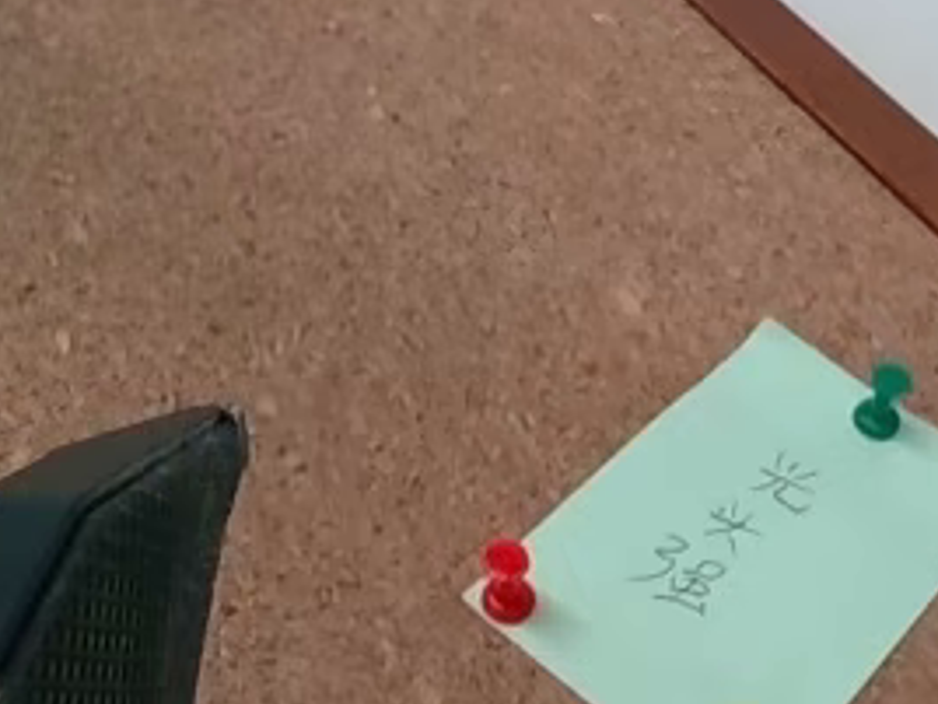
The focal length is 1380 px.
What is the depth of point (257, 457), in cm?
21.2
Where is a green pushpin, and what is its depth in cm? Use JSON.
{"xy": [890, 383], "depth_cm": 22.2}
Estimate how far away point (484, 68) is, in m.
0.286
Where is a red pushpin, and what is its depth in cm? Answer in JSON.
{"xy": [509, 600], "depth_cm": 19.6}
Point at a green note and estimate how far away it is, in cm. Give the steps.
Location: (750, 558)
Edges: (623, 449), (882, 657)
Apparent span = √((882 - 623)² + (657 - 449)²) = 332 px
Actual span ≈ 5.1 cm
Distance = focal length × actual span / apparent span = 1380 × 5.1 / 332 = 21.2 cm
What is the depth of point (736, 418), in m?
0.227
